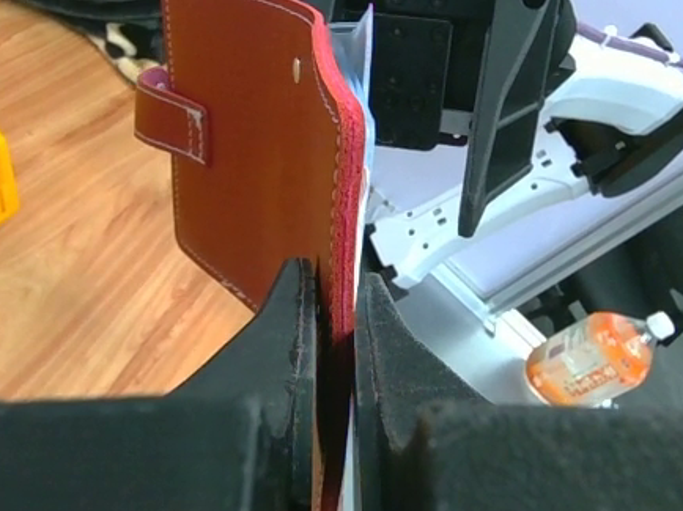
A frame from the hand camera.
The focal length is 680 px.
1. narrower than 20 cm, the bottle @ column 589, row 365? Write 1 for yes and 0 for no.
1
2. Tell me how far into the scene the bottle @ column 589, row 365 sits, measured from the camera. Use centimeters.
Around 89.3 cm.
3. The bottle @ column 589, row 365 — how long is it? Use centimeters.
Around 20.6 cm.
